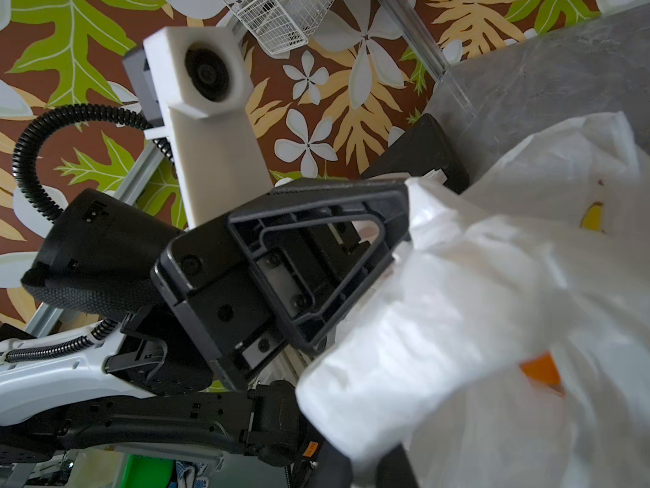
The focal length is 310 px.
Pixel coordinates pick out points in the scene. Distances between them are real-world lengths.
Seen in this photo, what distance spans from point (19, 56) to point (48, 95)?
0.051m

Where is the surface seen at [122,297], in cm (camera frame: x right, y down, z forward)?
(-11.4, 2.8, 19.1)

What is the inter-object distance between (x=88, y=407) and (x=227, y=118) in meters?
0.381

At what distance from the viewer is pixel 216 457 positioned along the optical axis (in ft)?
2.355

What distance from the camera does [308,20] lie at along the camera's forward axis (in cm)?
49.1

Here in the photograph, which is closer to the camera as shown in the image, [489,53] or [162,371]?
[162,371]

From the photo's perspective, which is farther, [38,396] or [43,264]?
[38,396]

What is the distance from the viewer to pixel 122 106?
555 mm

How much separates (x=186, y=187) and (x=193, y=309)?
0.049 m

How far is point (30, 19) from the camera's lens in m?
0.494

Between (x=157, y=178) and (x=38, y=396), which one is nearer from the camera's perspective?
(x=38, y=396)

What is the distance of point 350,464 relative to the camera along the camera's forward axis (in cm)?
6.8

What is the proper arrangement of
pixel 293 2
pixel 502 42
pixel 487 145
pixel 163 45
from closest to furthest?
pixel 163 45
pixel 293 2
pixel 487 145
pixel 502 42

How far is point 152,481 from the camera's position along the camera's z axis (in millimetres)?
771

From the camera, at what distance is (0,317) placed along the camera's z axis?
550 millimetres

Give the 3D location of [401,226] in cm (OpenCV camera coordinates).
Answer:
(2.6, -0.6, 10.2)

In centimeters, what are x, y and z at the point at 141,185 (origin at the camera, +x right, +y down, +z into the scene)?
(-30.8, -9.3, 56.3)

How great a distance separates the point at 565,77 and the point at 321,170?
48.2cm

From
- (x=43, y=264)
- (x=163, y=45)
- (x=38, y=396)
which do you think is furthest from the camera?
(x=38, y=396)

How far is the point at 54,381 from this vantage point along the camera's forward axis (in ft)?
0.940

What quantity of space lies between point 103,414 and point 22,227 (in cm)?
34.1

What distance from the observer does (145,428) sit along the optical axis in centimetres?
38.2

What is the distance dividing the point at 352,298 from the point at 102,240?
14.4cm
